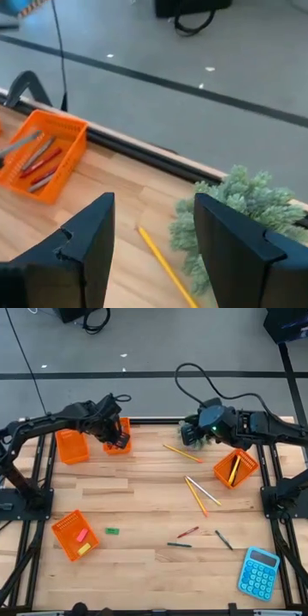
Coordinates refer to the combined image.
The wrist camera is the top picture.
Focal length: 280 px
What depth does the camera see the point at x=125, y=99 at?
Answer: 1.747 metres.
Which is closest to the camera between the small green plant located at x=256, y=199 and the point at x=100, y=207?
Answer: The point at x=100, y=207.
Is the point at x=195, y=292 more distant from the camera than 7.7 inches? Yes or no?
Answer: Yes.
